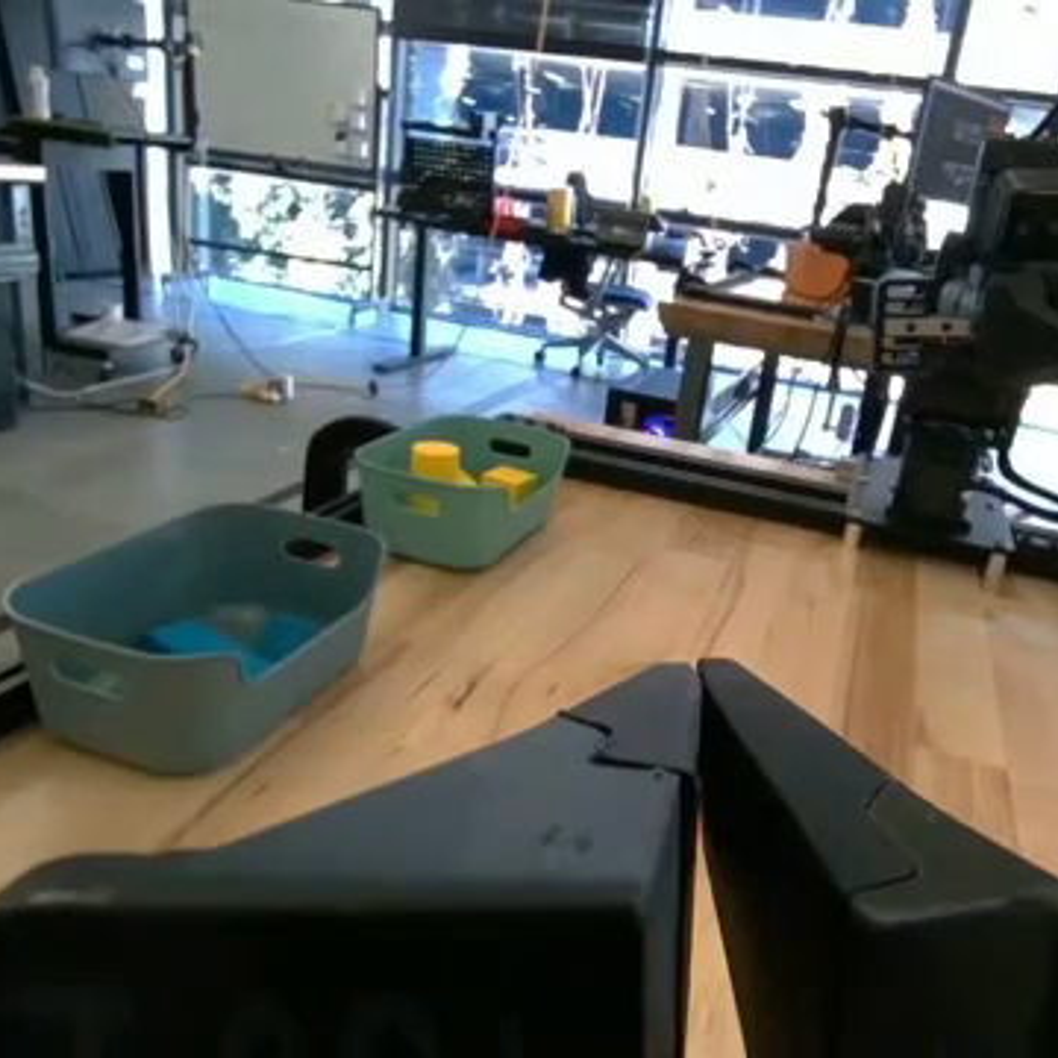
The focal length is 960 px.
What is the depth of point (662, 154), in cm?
431.1
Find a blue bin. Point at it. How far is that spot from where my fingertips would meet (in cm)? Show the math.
Where the fingertips would meet: pixel (691, 706), depth ≈ 11.0 cm
Blue bin: pixel (160, 709), depth ≈ 35.2 cm
Forward = object depth - fingertip depth = 35.2 - 11.0 = 24.2 cm
Right of the fingertips ≈ -17.5 cm
Down from the fingertips ≈ 4.4 cm
Straight-line distance = √(forward² + right² + down²) = √(24.2² + (-17.5)² + 4.4²) = 30.2 cm
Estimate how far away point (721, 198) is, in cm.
431.7
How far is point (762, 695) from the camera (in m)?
0.093
